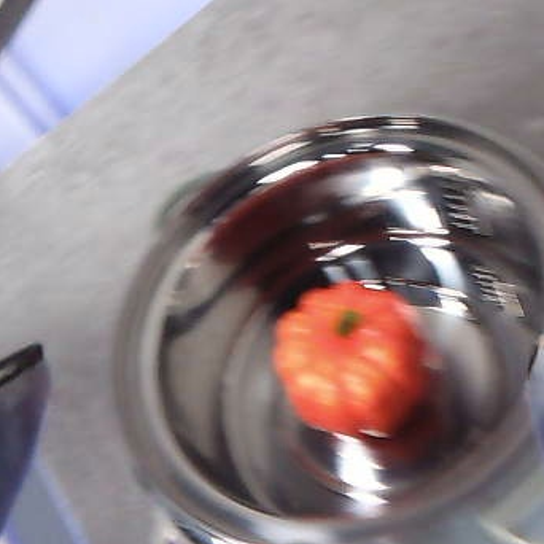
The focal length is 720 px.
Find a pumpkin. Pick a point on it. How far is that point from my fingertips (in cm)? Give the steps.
Where the fingertips would meet: pixel (288, 364), depth ≈ 13.4 cm
Pumpkin: pixel (349, 358), depth ≈ 35.0 cm
Forward = object depth - fingertip depth = 35.0 - 13.4 = 21.6 cm
Right of the fingertips ≈ 2.9 cm
Down from the fingertips ≈ 3.9 cm
Distance = √(forward² + right² + down²) = √(21.6² + 2.9² + 3.9²) = 22.1 cm
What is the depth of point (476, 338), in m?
0.415
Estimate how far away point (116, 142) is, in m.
0.720
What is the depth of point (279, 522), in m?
0.286
